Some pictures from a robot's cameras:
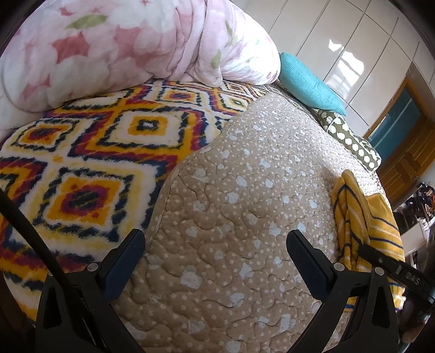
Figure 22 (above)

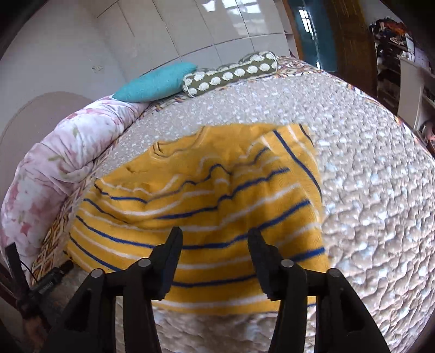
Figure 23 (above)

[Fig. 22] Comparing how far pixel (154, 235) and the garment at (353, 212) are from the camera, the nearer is pixel (154, 235).
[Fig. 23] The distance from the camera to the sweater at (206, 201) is 17.1 centimeters.
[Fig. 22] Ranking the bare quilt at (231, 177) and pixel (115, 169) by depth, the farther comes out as the bare quilt at (231, 177).
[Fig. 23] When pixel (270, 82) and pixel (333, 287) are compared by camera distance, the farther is pixel (270, 82).
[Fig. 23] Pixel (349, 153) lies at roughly 18.3 centimeters from the camera.
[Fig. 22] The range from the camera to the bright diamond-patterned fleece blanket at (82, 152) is 13.4 centimeters.
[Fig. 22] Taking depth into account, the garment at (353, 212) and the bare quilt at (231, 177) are 20.2 centimeters apart.
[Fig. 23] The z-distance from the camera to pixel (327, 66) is 191.4 centimeters.
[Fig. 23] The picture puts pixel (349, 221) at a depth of 12.9 centimeters.
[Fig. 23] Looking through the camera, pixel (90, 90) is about 124.6 centimeters away.
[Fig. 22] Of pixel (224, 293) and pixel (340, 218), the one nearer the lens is pixel (224, 293).
